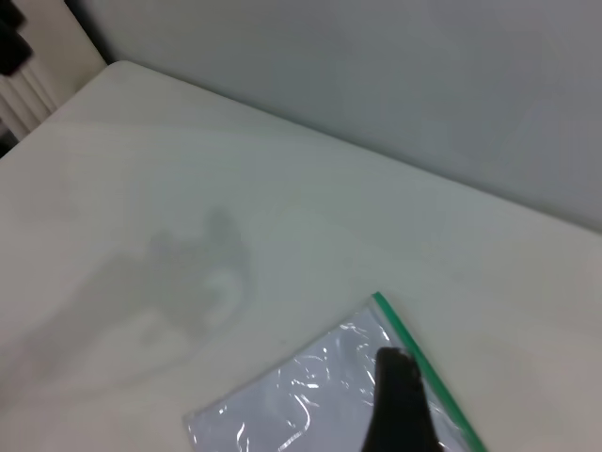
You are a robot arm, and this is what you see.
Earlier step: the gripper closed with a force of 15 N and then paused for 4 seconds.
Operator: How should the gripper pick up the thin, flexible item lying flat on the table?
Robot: Pinch it gently by its stiffer green edge and lift slowly so it doesn't slip or tear.
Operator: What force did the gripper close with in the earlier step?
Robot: The gripper closed with a force of 15 N.
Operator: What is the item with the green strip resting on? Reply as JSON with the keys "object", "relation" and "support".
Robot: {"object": "clear plastic bag", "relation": "on", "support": "white tabletop"}
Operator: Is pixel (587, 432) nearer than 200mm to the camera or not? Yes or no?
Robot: No.
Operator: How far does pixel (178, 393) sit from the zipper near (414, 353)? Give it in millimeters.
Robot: About 239mm.
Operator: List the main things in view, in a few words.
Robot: Clear bag with green strip, white table, grey wall, dark gripper parts
